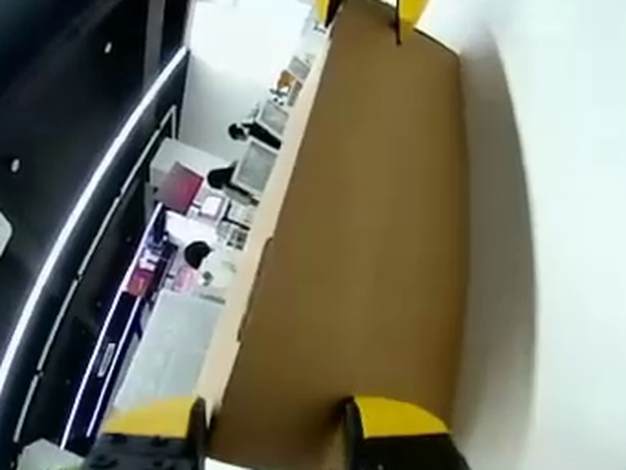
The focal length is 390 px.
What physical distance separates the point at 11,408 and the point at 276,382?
5.009 m

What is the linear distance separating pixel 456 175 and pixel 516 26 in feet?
0.375

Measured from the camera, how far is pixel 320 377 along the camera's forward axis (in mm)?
129

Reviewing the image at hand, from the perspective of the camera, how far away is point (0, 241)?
223.9cm

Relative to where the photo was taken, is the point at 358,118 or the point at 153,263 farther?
the point at 153,263

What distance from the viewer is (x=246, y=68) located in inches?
207.32

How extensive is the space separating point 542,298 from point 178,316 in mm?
1199

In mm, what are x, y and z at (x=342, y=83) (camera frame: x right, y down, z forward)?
(17, -80, 194)

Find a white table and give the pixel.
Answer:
(606,245)

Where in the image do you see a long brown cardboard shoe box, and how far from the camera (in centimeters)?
(357, 245), 15.7 centimeters

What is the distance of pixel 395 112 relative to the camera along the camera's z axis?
0.203m

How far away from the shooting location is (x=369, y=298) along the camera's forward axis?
5.91 inches

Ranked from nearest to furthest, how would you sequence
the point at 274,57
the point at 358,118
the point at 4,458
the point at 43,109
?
the point at 358,118 < the point at 43,109 < the point at 4,458 < the point at 274,57

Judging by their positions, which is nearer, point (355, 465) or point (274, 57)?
point (355, 465)

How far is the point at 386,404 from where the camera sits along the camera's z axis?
4.22 inches

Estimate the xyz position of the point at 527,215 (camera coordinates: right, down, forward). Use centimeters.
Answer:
(9.9, -0.8, 15.8)

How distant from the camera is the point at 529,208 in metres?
0.158

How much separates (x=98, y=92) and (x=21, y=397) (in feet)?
12.114

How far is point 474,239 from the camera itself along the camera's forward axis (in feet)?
0.628
